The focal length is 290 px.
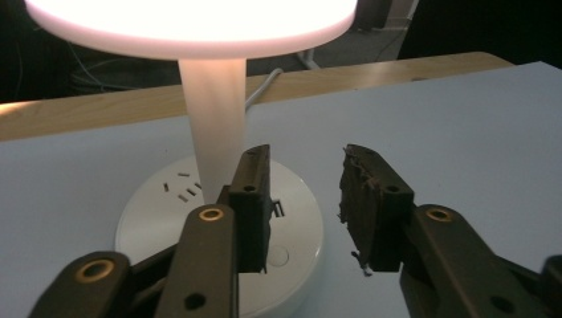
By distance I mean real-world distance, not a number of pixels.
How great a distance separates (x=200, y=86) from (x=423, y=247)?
0.079m

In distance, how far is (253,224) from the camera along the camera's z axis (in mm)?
78

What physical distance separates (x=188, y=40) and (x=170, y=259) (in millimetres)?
53

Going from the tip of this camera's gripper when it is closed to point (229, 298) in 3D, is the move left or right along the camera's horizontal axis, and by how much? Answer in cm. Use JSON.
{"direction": "left", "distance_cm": 1.8}

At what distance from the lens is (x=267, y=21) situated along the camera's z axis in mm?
72

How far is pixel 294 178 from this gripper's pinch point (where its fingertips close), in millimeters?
80

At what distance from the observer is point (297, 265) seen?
0.149 metres

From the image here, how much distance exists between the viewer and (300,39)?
2.92 inches

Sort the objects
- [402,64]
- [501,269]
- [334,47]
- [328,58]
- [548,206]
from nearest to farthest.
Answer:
[501,269] < [548,206] < [402,64] < [328,58] < [334,47]

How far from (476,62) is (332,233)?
471 millimetres

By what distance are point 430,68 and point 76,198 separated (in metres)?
0.487

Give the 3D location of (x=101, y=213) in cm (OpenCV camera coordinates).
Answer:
(-12.3, 3.7, 19.5)

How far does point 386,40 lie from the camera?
80.98 inches

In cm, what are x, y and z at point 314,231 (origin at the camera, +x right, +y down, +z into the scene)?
(1.9, 4.1, 16.5)

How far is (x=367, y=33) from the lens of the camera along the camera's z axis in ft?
6.983

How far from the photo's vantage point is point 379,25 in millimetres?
2063

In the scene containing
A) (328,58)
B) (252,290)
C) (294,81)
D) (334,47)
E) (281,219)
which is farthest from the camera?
(334,47)

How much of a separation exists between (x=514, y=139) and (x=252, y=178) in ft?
1.117

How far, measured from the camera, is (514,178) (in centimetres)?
26.0

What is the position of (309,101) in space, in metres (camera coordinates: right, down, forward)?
(0.031, -0.064, 0.320)

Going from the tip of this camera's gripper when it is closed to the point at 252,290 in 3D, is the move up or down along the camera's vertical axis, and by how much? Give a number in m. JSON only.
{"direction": "down", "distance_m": 0.055}

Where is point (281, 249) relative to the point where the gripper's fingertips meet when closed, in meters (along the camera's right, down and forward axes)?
(-0.009, 0.041, 0.040)

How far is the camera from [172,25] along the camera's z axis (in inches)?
2.72

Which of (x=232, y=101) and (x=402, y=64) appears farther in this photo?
(x=402, y=64)

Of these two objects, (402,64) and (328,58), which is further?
(328,58)

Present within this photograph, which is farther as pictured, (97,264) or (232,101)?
(232,101)

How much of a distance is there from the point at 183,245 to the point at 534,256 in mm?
249
